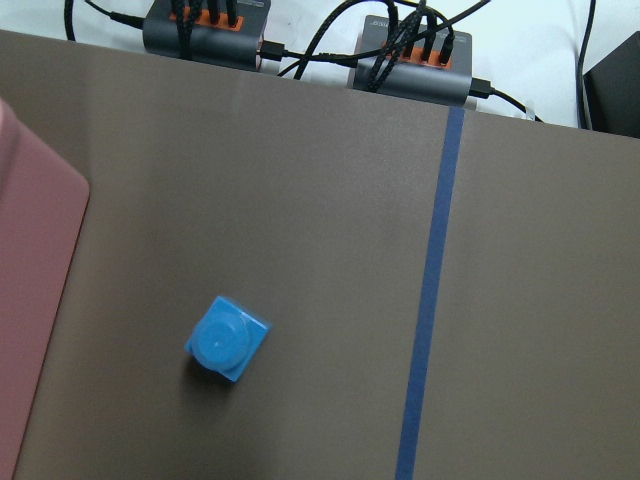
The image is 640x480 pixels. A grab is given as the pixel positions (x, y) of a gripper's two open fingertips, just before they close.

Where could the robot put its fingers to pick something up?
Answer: [[188, 310], [274, 364]]

